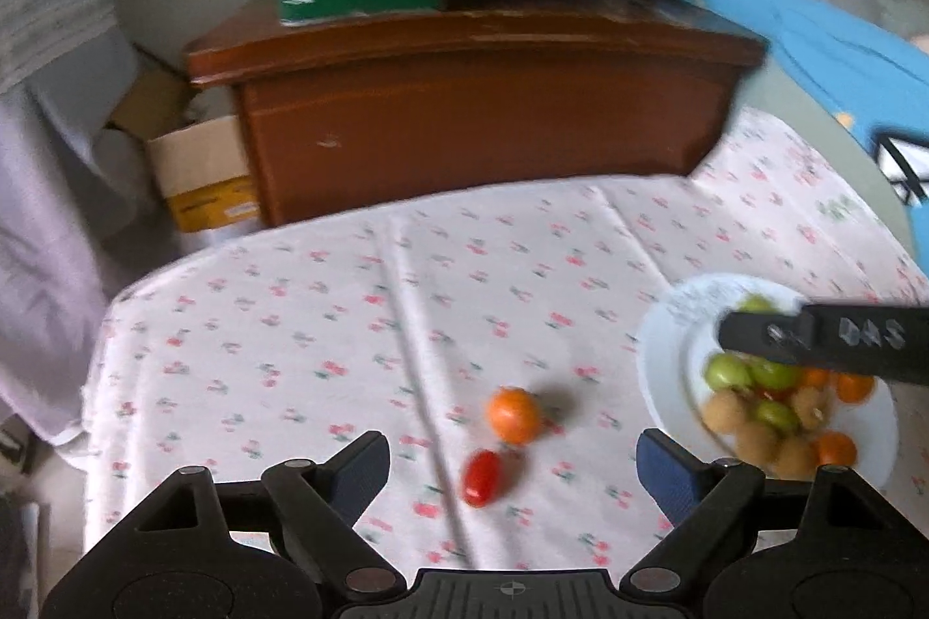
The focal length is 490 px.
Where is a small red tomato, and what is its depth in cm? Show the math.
Location: (482, 472)
Endpoints: (480, 507), (483, 449)
Span in pixels = √((483 − 480)² + (507 − 449)²) = 58 px
Real span ≈ 3.0 cm
Distance from the camera = focal length × real span / span in pixels = 490 × 3.0 / 58 = 25.3 cm
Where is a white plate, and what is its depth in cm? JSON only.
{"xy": [678, 330], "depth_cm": 32.5}
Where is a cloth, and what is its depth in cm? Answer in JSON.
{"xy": [262, 351], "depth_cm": 29.8}
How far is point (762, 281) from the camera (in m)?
0.362
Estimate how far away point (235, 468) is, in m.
0.240
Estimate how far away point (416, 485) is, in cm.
24.8
